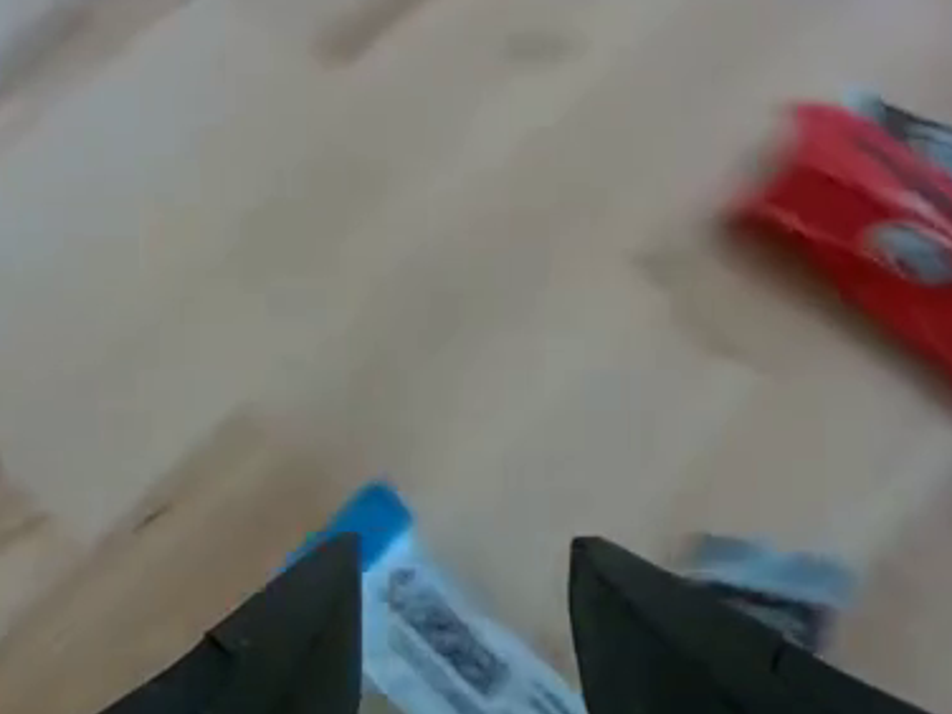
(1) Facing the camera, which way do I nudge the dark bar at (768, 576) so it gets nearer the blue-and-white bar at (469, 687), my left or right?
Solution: right
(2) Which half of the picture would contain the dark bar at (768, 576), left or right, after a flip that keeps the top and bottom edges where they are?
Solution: left
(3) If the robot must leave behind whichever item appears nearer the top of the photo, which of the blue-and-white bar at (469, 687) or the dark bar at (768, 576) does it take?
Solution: the blue-and-white bar
